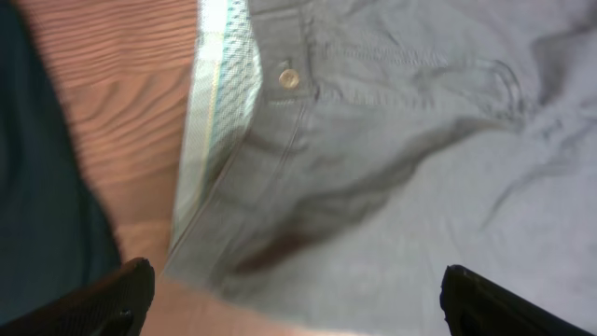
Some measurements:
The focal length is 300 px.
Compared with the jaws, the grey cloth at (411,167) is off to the right.
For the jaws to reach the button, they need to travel 0.8 cm to the left, 3.0 cm up and 18.5 cm forward.
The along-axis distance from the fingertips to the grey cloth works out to 17.2 cm.
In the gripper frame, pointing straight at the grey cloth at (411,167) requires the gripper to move down.
